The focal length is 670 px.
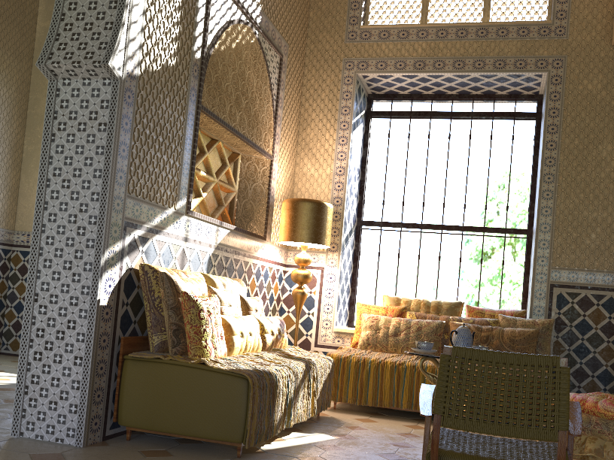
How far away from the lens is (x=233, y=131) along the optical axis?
26.6 ft

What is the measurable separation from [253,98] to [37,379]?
4.59 metres

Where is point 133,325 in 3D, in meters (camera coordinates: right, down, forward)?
(-1.61, 0.88, 6.15)

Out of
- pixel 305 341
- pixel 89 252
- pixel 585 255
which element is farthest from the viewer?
pixel 305 341

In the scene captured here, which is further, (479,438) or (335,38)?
(335,38)

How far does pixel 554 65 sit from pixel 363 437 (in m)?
6.07

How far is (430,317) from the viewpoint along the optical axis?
921 centimetres

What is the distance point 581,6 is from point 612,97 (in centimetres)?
141

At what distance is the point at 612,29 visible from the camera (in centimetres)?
953

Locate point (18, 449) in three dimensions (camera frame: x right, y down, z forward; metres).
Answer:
(-2.29, 1.74, 5.21)

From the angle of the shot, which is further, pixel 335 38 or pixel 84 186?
pixel 335 38

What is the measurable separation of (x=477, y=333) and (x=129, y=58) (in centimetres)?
553

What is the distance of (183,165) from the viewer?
6.97 metres

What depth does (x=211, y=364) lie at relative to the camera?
5.68m

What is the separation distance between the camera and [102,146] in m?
5.72

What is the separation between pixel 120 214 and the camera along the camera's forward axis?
19.3 feet

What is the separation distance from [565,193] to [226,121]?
486 centimetres

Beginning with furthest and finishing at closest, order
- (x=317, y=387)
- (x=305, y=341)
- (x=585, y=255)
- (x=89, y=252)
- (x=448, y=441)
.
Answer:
(x=305, y=341)
(x=585, y=255)
(x=317, y=387)
(x=89, y=252)
(x=448, y=441)

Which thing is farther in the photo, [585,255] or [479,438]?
[585,255]

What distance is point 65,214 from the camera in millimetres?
5732

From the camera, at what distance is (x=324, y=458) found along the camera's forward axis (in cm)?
576

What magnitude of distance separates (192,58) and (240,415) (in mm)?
3722

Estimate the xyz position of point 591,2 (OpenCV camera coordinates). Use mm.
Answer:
(4037, -3223, 9658)
